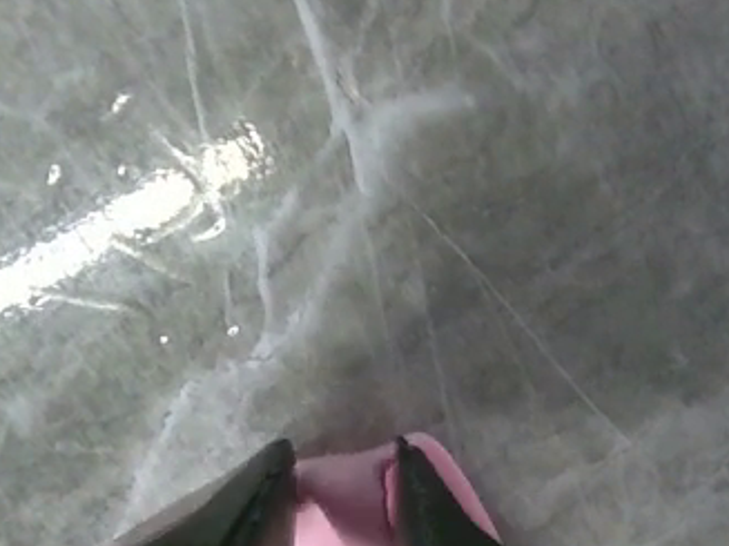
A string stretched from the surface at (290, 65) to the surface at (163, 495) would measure 86 millimeters.
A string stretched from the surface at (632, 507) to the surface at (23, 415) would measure 119 millimeters.
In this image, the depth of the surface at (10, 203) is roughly 159 millimeters.
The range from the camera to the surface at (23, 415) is 170 millimeters.
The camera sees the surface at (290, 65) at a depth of 148 millimeters.
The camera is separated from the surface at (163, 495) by 172 millimeters.
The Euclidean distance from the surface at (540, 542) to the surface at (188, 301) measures 81 millimeters.
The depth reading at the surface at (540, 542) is 165 millimeters.
